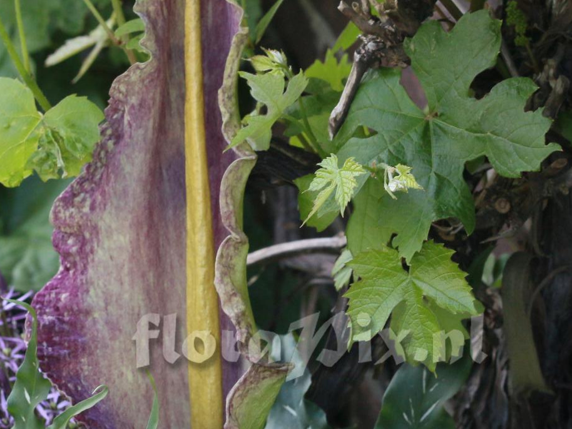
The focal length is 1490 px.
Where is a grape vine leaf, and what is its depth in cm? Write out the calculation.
Position in the image: (447, 124)
Edges: (402, 251), (492, 19)
Apparent span = sqrt((492 - 402)**2 + (251 - 19)**2) = 249 px
Physical span ~ 12.7 cm
Depth = focal length * physical span / apparent span = 1490 * 12.7 / 249 = 76.0 cm
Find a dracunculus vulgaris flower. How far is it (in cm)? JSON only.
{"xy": [164, 257], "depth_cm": 81.2}
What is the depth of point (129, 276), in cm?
80.7
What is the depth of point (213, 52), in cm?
78.3
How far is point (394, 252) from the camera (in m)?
0.769
